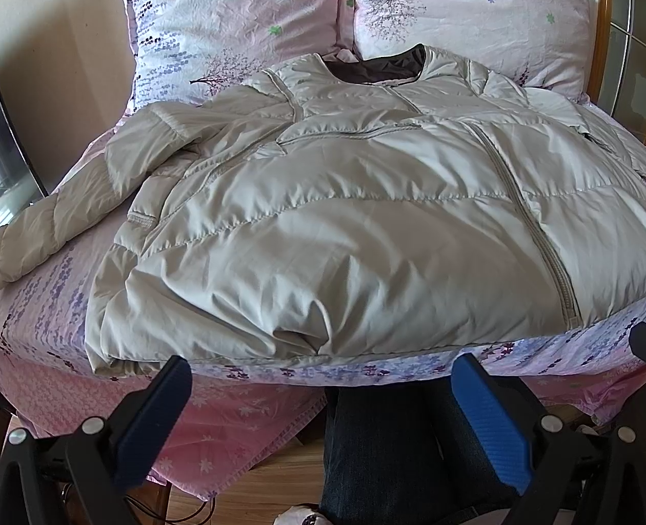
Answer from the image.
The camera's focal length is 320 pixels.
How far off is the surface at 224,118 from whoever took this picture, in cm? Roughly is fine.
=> 33
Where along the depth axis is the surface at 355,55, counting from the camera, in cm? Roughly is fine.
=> 51
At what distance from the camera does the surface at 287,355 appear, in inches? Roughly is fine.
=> 5
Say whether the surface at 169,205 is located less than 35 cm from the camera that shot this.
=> yes
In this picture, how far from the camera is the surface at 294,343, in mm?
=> 129
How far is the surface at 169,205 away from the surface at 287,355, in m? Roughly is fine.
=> 0.17
